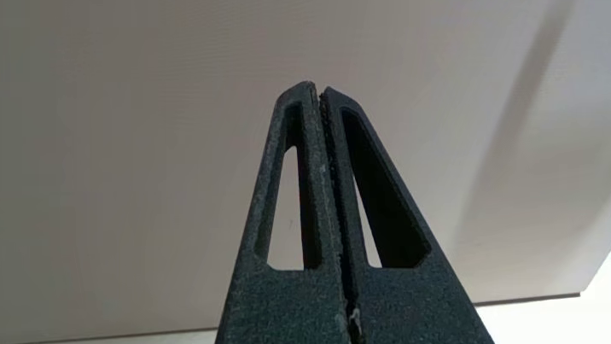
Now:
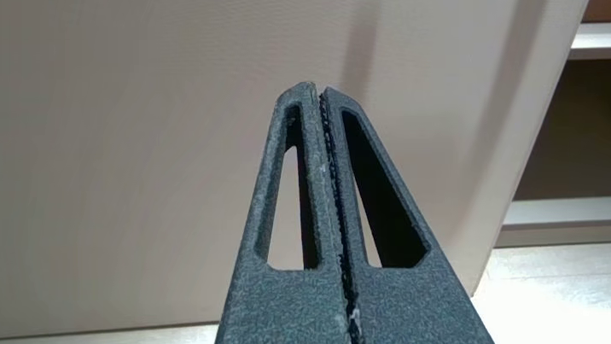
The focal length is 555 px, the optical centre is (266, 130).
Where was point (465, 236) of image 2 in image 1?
[595, 229]
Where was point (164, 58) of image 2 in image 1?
[355, 52]
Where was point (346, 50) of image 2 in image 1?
[530, 45]
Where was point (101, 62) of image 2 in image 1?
[293, 56]
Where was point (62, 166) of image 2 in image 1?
[228, 161]
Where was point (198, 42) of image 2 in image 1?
[391, 36]
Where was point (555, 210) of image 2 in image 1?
out of view
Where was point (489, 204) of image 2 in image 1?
out of view
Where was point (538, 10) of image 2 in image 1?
out of view
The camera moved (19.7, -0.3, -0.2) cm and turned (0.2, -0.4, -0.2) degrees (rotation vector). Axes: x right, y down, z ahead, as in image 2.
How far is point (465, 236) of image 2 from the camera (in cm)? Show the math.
Match in image 1: (595, 229)
Lens distortion: small
With the camera's turn undone = (595, 229) rotated by (-0.2, 0.4, 0.2) degrees = (600, 233)
Disparity in x = 600 - 465 = 135 px
Pixels from centre = 600 - 266 = 334 px
Depth = (focal length × move right - pixels from centre × move ahead) / disparity = (555 × 19.7 - 334 × (-0.2)) / 135 = (10933.5 - (-66.8)) / 135 = 11000.3 / 135 = 81.5 cm
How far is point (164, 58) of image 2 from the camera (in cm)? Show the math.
Match in image 1: (355, 52)
Lens distortion: small
With the camera's turn undone = (355, 52) rotated by (-0.2, 0.4, 0.2) degrees = (359, 54)
Disparity in x = 359 - 164 = 195 px
Pixels from centre = 359 - 266 = 93 px
Depth = (focal length × move right - pixels from centre × move ahead) / disparity = (555 × 19.7 - 93 × (-0.2)) / 195 = (10933.5 - (-18.6)) / 195 = 10952.1 / 195 = 56.2 cm
